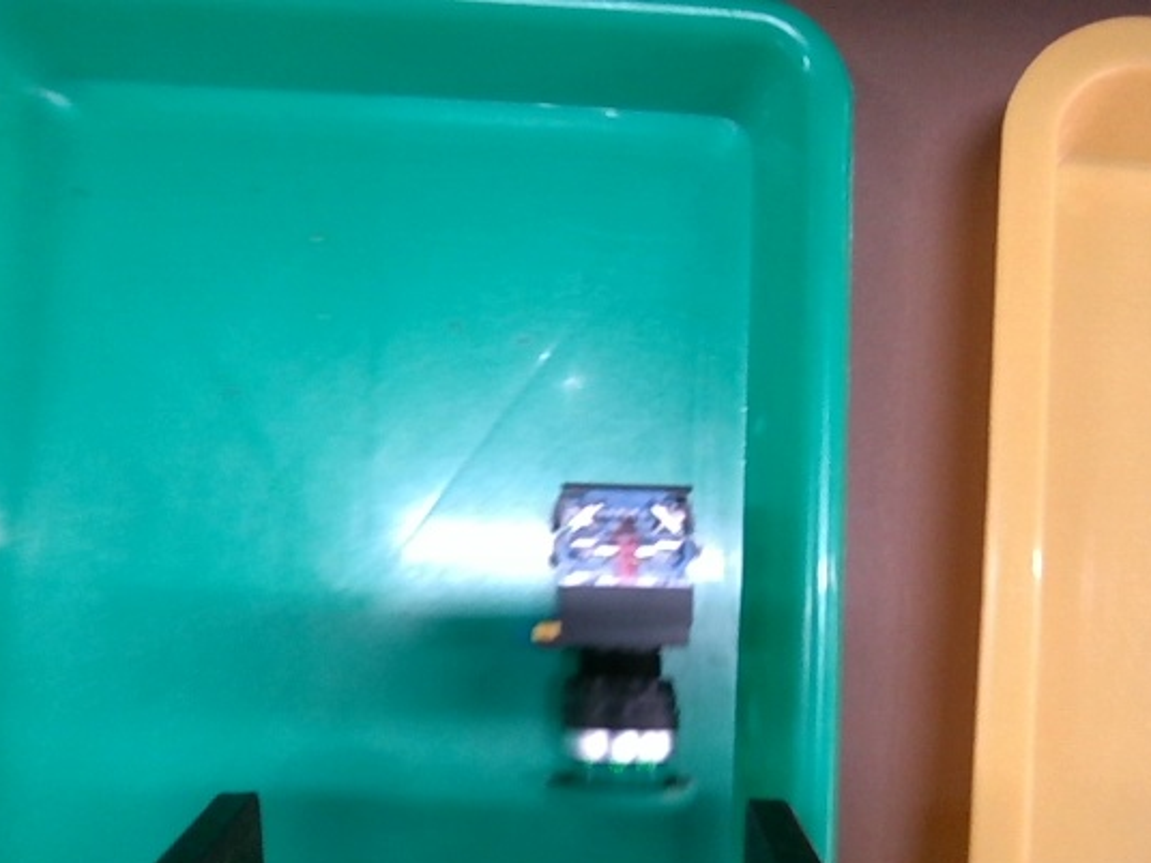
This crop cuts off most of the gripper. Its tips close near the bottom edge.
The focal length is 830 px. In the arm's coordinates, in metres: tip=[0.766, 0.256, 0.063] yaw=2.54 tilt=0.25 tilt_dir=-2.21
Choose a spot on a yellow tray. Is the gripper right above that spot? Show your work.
Yellow tray: pixel (1111, 750)
Spot straight below the gripper: (522, 769)
Offset right in the image ~ 0.163 m
Offset up in the image ~ 0.001 m
Image right, in the arm's axes = (cos(yaw), sin(yaw)) = (cos(2.54), sin(2.54)) = (-0.824, 0.566)
Image up, in the arm's axes = (-sin(yaw), cos(yaw)) = (-0.566, -0.824)
Move = offset right * image right + offset up * image up = 0.163 * (-0.824, 0.566) + 0.001 * (-0.566, -0.824) = (-0.135, 0.091) m
Goal = tip + move = (0.766, 0.256) + (-0.135, 0.091) = (0.631, 0.347) m
Distance to move = sqrt((-0.135)**2 + 0.091**2) = 0.163 m
Lined up (within 0.02 m)? 0.163 >= 0.02, so no
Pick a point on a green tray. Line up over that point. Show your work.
Green tray: pixel (271, 299)
Spot straight below the gripper: (522, 769)
Offset right in the image ~ -0.068 m
Offset up in the image ~ 0.131 m
Image right, in the arm's axes = (cos(yaw), sin(yaw)) = (cos(2.54), sin(2.54)) = (-0.824, 0.566)
Image up, in the arm's axes = (-sin(yaw), cos(yaw)) = (-0.566, -0.824)
Move = offset right * image right + offset up * image up = -0.068 * (-0.824, 0.566) + 0.131 * (-0.566, -0.824) = (-0.018, -0.146) m
Goal = tip + move = (0.766, 0.256) + (-0.018, -0.146) = (0.748, 0.110) m
Distance to move = sqrt((-0.018)**2 + (-0.146)**2) = 0.147 m
Already lined up (within 0.02 m)? 0.147 >= 0.02, so no
